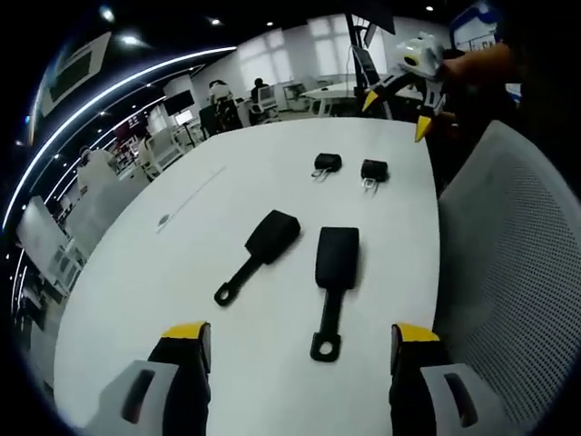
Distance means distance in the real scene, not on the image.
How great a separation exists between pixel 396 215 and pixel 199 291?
0.331 m

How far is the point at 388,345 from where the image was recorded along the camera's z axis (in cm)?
15.9

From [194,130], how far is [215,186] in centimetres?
328.6

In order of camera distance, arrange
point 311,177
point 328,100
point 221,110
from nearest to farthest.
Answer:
point 311,177
point 328,100
point 221,110

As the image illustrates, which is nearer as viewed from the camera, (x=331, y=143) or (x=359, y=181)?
(x=359, y=181)

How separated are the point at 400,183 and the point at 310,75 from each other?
12.751 ft

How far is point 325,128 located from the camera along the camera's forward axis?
1.956 feet

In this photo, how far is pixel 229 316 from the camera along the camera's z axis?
0.225 m

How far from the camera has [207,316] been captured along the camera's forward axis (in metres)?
0.229

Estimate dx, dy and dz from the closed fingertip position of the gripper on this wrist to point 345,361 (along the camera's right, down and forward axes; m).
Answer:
(0.046, 0.078, 0.046)

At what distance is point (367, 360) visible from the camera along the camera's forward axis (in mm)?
155

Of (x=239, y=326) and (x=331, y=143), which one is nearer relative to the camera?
(x=239, y=326)

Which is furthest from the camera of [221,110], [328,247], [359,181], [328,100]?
[221,110]

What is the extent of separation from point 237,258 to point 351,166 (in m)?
0.298

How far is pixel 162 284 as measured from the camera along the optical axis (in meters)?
0.287

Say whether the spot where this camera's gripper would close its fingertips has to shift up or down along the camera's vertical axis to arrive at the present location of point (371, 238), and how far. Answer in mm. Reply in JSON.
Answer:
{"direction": "up", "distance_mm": 46}

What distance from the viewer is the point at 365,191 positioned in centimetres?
32.7

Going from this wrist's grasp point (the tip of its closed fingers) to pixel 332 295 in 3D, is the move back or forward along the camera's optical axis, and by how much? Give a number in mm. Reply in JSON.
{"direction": "forward", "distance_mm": 95}

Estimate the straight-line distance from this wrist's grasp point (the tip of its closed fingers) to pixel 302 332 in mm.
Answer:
97

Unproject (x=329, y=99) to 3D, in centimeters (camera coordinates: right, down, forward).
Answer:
(32.8, -132.7, 161.6)

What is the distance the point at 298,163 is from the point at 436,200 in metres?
0.322

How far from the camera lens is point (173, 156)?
2149mm

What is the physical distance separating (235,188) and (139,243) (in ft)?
1.085

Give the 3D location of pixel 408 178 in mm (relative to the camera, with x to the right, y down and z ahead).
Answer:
(218, -101, 326)

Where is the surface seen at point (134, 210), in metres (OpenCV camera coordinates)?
(-0.696, -0.083, 0.598)

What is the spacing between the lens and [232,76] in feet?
10.946

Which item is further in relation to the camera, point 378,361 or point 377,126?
point 377,126
